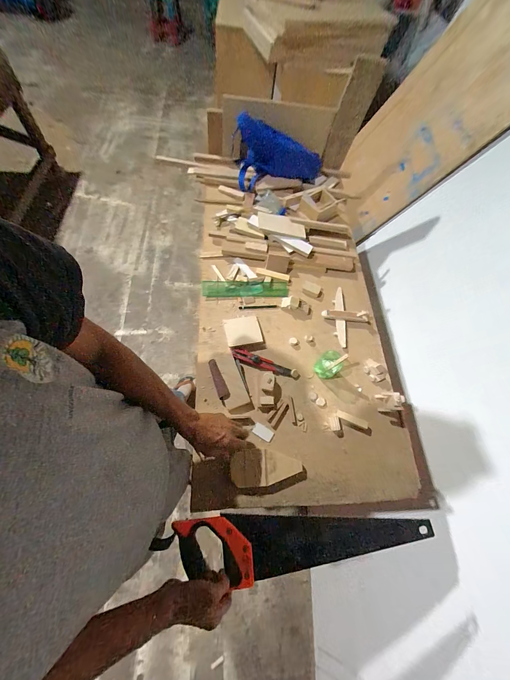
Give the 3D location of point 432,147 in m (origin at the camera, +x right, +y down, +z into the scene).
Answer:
(0.698, -0.758, 1.005)

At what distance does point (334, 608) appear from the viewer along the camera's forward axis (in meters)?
0.95

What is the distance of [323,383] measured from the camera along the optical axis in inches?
26.85

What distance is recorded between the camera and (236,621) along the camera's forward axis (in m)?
1.00

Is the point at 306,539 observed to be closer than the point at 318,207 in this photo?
Yes

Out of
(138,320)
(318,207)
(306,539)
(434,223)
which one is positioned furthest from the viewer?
(138,320)

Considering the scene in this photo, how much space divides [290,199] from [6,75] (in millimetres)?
2299

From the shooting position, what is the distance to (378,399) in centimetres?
67.5

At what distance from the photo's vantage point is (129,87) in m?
1.75

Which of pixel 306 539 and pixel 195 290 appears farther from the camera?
pixel 195 290

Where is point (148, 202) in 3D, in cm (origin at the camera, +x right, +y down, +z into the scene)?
(-77.2, -99.5, 185.4)

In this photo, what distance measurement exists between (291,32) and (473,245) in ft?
3.29

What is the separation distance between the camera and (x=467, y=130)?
35.87 inches

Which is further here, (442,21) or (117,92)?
(117,92)

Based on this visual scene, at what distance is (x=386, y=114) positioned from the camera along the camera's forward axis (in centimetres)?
116.1

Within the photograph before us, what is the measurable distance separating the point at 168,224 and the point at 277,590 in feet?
6.88

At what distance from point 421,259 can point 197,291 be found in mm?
1198

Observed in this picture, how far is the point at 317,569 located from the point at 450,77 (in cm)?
196.3

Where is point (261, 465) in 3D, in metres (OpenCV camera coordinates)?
(0.014, 0.280, 0.572)

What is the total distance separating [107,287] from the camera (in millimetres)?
1639

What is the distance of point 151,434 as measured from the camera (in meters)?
0.41

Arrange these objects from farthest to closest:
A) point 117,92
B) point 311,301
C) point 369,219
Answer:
1. point 117,92
2. point 369,219
3. point 311,301

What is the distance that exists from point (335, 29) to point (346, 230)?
2.583ft
